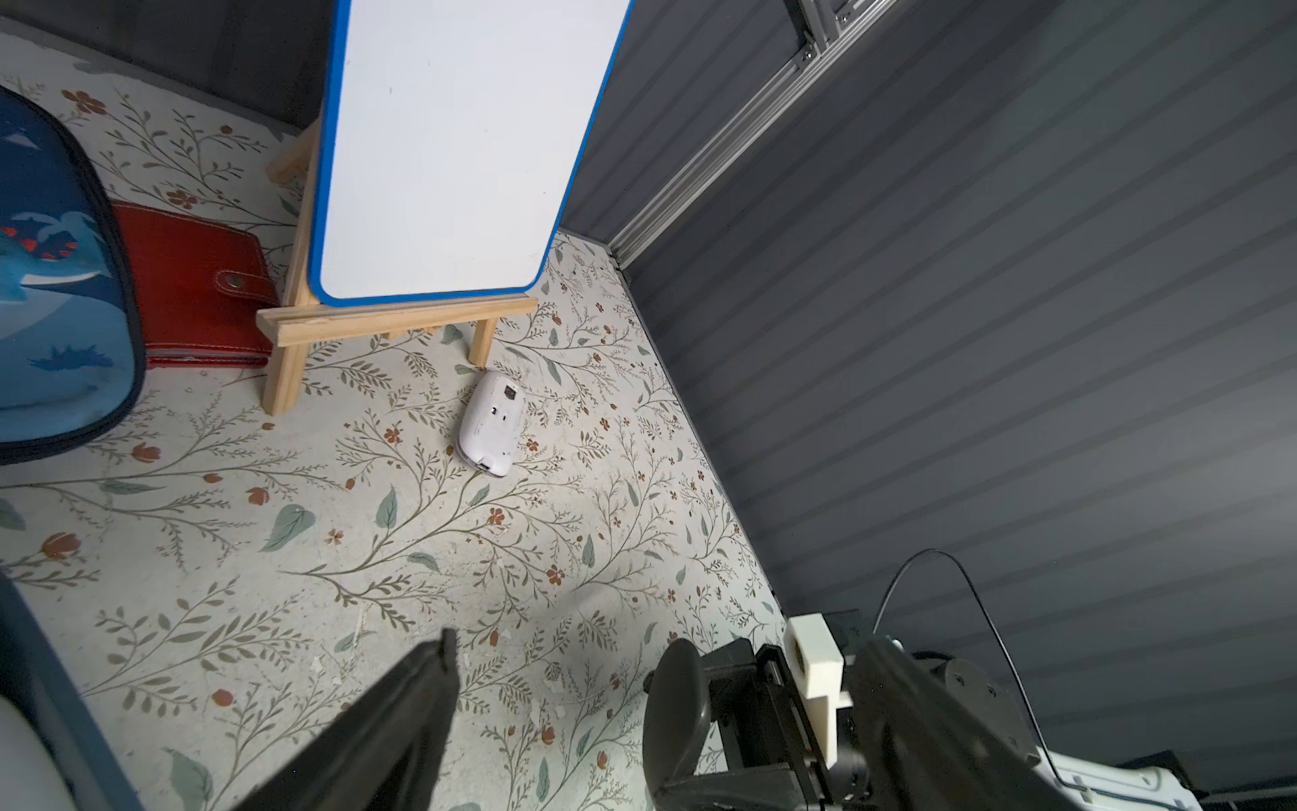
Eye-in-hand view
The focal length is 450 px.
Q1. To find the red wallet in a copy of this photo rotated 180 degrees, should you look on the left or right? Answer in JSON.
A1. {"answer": "right"}

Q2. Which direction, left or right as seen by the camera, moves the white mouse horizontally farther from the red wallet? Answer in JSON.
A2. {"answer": "right"}

